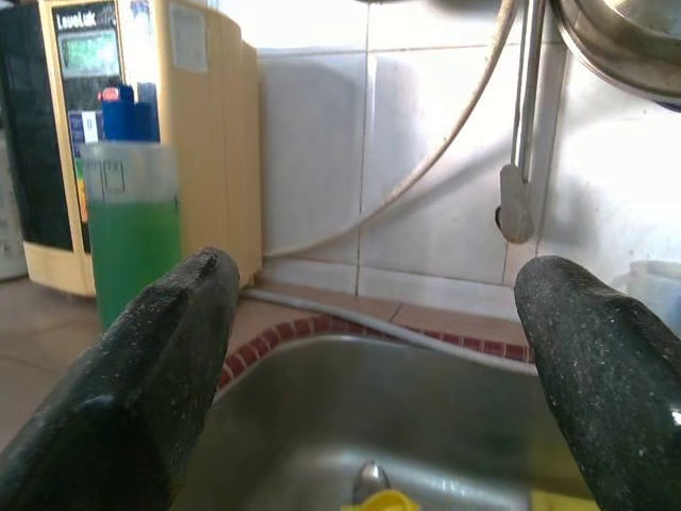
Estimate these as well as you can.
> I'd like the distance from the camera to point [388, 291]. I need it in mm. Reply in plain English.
Depth: 495 millimetres.
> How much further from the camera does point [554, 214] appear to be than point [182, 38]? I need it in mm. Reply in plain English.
78 millimetres, approximately.
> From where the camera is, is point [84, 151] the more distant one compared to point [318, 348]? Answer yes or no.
no
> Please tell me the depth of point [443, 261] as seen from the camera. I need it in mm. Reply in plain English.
It's 466 millimetres away.
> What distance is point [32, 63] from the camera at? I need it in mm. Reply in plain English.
It's roughly 381 millimetres from the lens.
